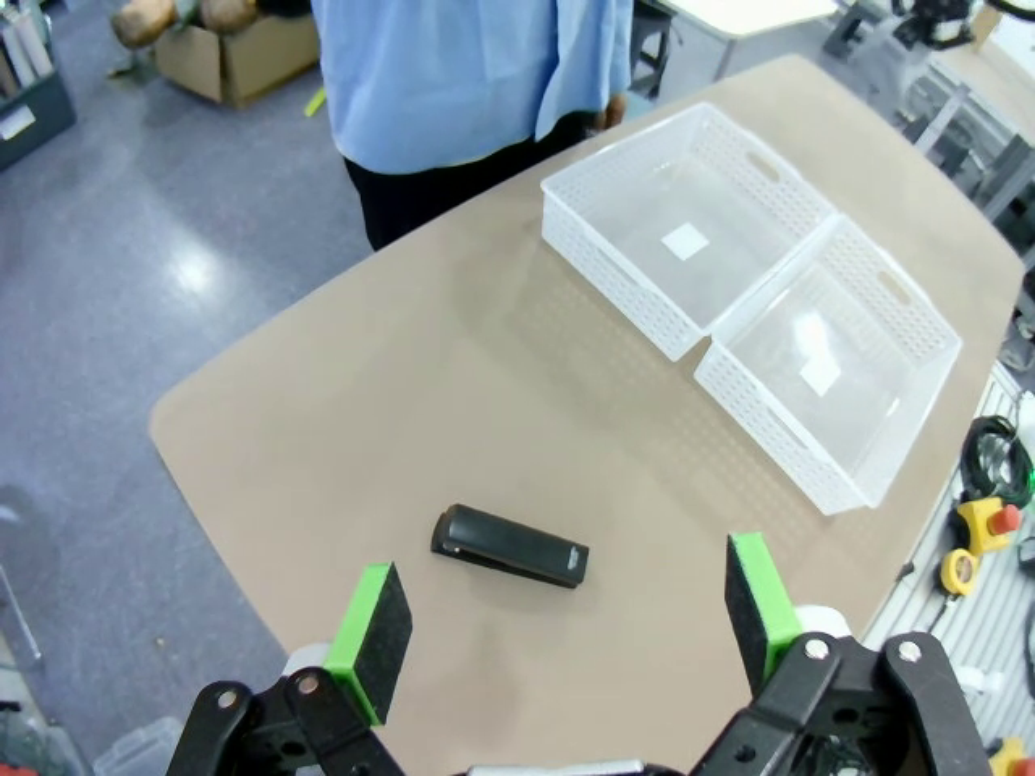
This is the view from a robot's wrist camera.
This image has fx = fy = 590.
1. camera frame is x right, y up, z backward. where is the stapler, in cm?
(-0.7, -10.8, -41.3)
